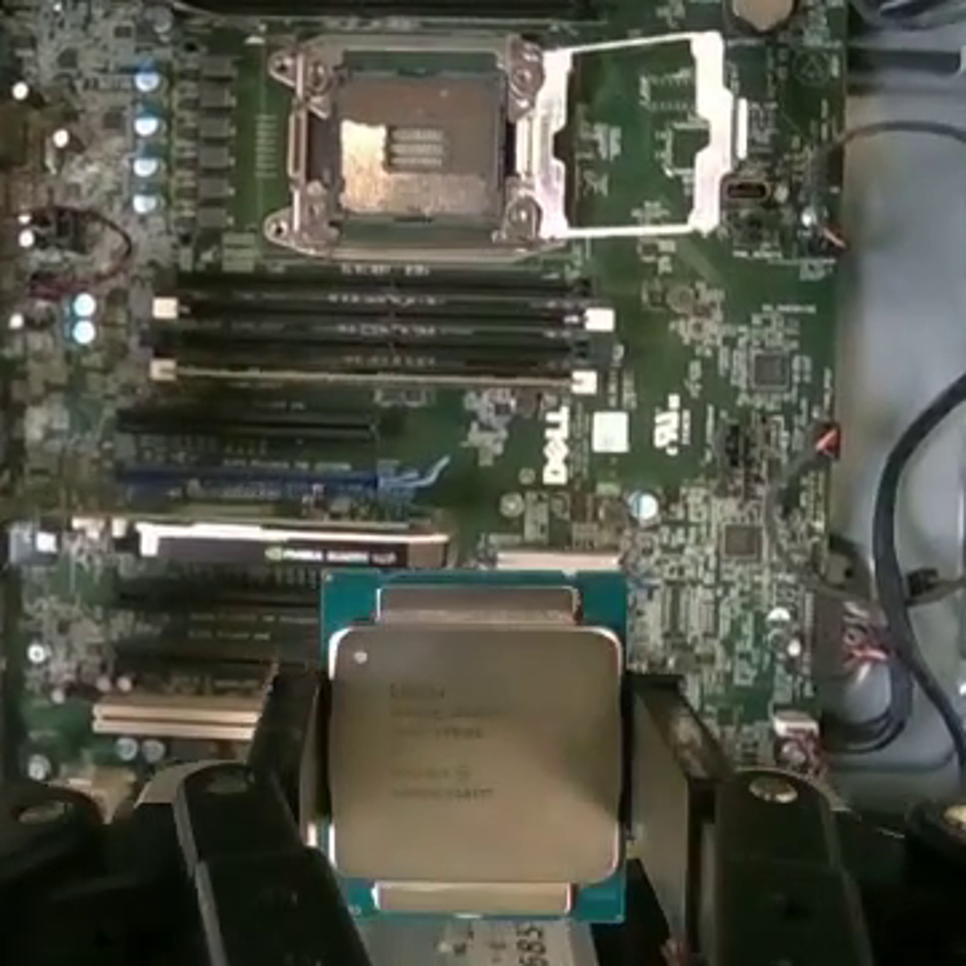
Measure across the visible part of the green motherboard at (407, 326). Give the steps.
Physical span ≈ 28.7 cm
Edges: (4, 335), (833, 317)
Span in pixels = √((833 − 4)² + (335 − 317)²) = 829 px
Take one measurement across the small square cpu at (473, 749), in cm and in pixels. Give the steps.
Physical span ≈ 5.0 cm
Edges: (472, 912), (475, 572)
Span in pixels = √((475 − 472)² + (912 − 572)²) = 340 px
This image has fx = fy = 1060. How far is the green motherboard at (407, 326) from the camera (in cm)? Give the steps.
Distance from the camera = focal length × physical span ÷ span in pixels = 1060 × 28.7 ÷ 829 = 36.7 cm
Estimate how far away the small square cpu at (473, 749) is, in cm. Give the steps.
Distance from the camera = focal length × physical span ÷ span in pixels = 1060 × 5.0 ÷ 340 = 15.6 cm
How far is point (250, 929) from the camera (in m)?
0.085
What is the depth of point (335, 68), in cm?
36.1
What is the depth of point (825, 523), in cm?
36.2
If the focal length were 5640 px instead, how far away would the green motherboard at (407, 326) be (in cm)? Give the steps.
Distance from the camera = focal length × physical span ÷ span in pixels = 5640 × 28.7 ÷ 829 = 195.3 cm
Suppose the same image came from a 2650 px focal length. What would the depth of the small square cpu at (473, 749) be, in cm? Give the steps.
Distance from the camera = focal length × physical span ÷ span in pixels = 2650 × 5.0 ÷ 340 = 39.0 cm
